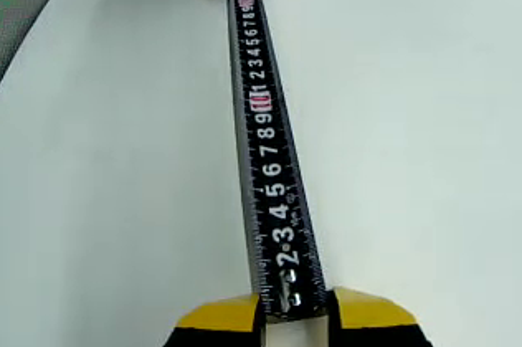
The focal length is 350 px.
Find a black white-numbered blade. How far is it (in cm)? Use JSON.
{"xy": [286, 268], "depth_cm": 11.5}
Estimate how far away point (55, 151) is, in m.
0.179
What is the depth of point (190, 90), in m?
0.199
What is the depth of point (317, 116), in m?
0.181
